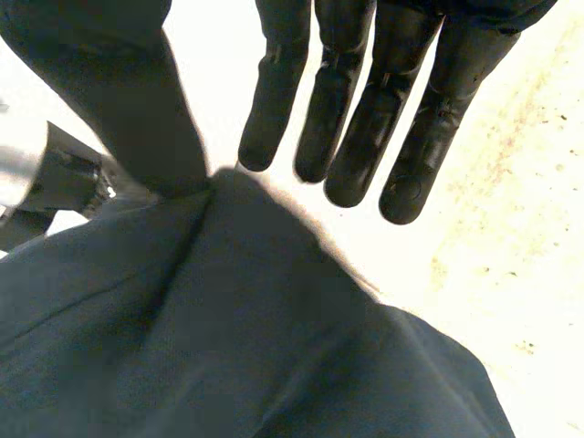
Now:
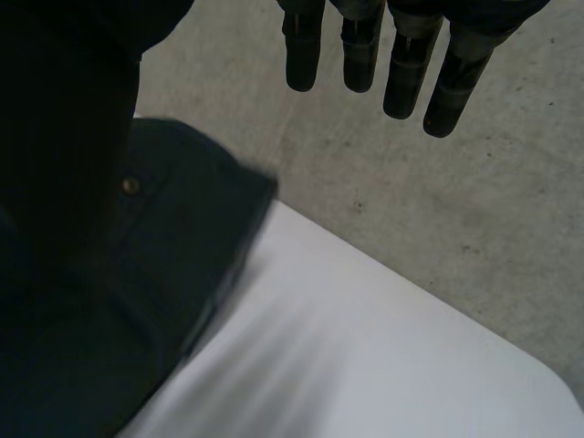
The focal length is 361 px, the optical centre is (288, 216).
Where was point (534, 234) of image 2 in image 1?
out of view
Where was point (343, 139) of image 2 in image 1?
[507, 267]
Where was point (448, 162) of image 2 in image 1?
out of view
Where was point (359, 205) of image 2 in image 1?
[530, 345]
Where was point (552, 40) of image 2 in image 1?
out of view
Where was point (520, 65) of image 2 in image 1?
out of view
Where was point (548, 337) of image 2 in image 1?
out of view
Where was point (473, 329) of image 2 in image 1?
out of view
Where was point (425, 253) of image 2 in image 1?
out of view
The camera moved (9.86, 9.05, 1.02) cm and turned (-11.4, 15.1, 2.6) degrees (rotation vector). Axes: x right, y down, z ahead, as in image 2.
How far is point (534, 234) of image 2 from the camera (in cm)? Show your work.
Match in image 1: out of view, so can't triangulate
Depth ≈ 59.0 cm
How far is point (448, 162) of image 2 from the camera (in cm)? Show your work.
Match in image 1: out of view, so can't triangulate
Depth ≈ 61.9 cm
